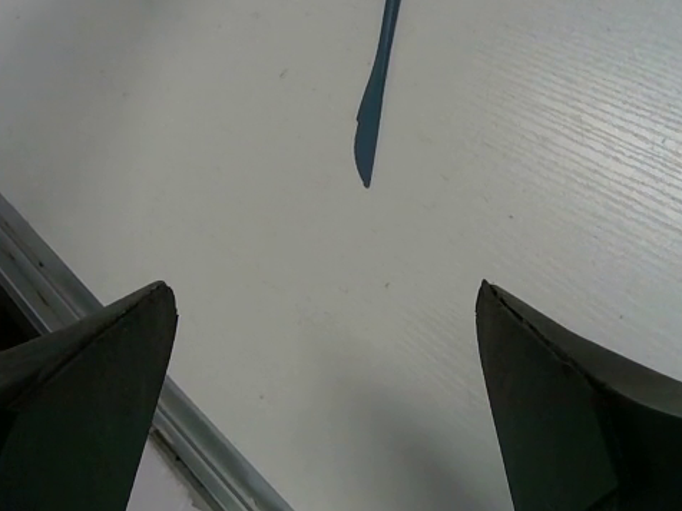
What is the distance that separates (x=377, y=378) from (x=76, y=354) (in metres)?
0.212

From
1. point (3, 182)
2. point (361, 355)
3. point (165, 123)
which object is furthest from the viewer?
point (3, 182)

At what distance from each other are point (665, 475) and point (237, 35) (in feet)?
1.161

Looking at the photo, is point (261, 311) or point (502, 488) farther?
point (261, 311)

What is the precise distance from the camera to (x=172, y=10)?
38.8 cm

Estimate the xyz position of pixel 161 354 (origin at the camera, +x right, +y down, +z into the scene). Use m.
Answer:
(-0.044, 0.024, 0.140)

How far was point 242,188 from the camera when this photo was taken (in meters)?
0.346

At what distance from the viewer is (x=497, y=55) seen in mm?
272

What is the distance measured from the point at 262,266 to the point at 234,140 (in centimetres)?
8.4

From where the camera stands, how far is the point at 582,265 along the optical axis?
248 millimetres

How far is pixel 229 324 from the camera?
0.344m

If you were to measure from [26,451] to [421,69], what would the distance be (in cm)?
26.0

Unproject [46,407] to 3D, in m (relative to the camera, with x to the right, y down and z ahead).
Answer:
(-0.045, 0.023, 0.087)

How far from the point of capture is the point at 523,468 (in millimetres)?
112

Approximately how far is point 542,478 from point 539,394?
1.5 centimetres

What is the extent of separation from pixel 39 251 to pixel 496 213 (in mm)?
368

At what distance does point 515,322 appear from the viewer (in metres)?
0.117

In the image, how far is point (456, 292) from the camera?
276 mm

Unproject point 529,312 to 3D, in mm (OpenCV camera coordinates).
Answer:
(40, 12, 120)

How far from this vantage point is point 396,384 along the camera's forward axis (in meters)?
0.288

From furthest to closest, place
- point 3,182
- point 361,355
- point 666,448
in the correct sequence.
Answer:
point 3,182
point 361,355
point 666,448

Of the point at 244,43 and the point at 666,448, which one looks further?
the point at 244,43

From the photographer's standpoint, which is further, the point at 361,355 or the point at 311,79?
the point at 311,79
